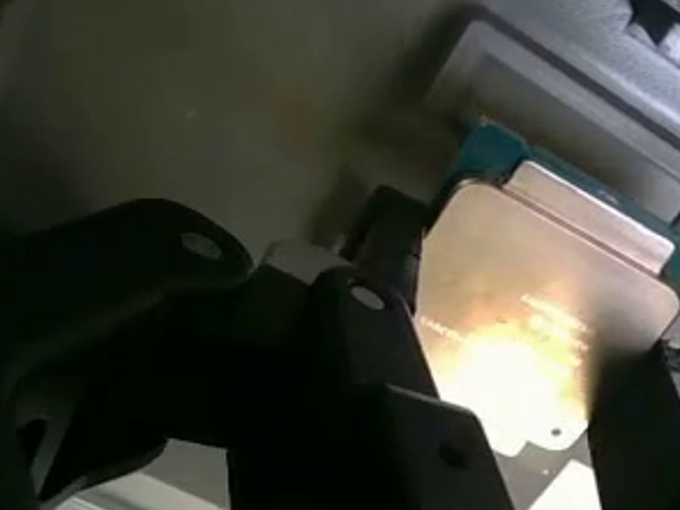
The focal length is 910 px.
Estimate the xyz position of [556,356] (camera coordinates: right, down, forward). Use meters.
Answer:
(0.035, 0.016, 0.144)

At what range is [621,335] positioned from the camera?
0.468 ft

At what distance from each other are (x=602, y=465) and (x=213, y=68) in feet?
0.332

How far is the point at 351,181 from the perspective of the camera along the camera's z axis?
0.184 meters

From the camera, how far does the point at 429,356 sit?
0.478 ft

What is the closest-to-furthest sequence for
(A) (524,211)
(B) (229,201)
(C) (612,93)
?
(A) (524,211)
(C) (612,93)
(B) (229,201)

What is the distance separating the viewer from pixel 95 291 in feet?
0.323

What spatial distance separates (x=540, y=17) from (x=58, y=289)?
0.105 metres

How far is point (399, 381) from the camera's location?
101 mm

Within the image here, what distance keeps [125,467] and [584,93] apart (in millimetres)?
102

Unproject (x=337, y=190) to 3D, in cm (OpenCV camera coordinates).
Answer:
(0.0, -1.3, 18.5)

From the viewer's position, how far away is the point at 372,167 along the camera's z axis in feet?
0.598

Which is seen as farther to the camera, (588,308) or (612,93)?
(612,93)

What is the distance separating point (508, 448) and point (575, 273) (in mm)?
33

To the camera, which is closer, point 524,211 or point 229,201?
point 524,211

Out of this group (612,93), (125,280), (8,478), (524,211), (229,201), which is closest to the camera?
(8,478)

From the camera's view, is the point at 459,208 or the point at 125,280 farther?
the point at 459,208

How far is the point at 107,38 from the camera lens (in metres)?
0.179

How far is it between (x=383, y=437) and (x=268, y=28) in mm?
107

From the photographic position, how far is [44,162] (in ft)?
0.629

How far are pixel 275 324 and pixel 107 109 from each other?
8.6cm

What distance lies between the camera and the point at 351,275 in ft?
0.394

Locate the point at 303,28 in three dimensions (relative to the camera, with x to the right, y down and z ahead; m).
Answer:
(-0.006, -0.041, 0.173)
